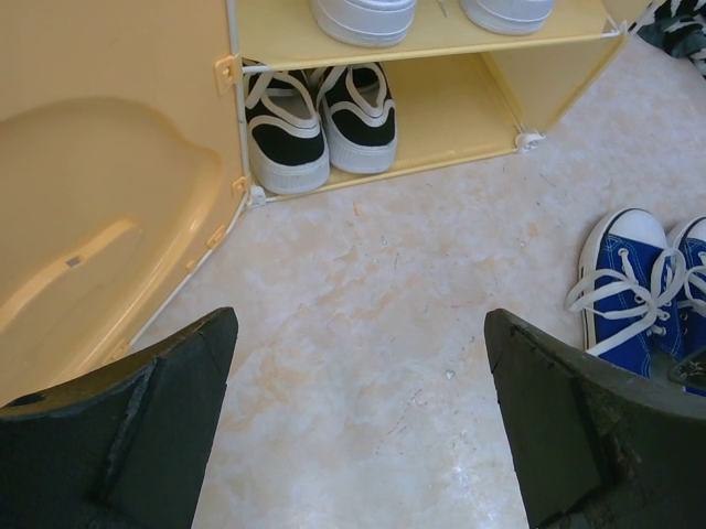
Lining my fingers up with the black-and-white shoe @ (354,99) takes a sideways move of 0.3 inches to the left.
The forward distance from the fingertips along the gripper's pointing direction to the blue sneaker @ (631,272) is 7.7 inches.
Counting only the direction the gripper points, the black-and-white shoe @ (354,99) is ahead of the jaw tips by 11.8 inches.
